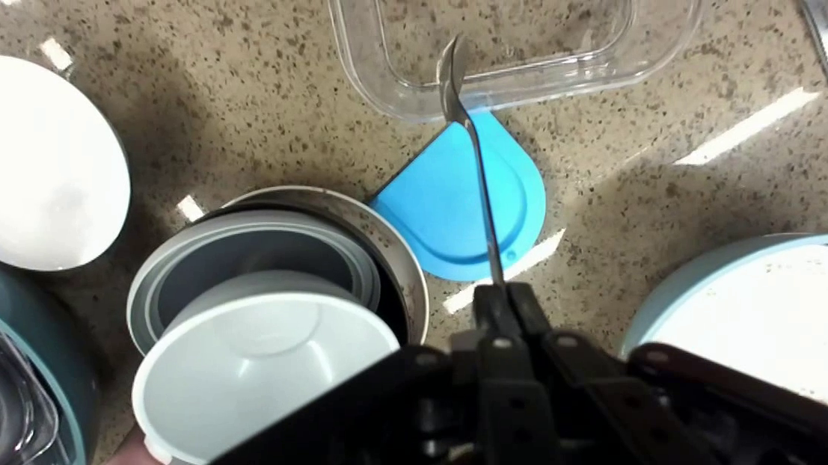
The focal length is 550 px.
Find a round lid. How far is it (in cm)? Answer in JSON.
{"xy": [27, 173], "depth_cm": 34.4}
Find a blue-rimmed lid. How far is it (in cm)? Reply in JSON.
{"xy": [429, 200], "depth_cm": 38.1}
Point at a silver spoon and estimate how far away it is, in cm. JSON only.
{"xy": [452, 64], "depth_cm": 35.1}
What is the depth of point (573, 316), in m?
0.416
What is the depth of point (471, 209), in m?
0.383
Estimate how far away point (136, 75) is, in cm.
35.8
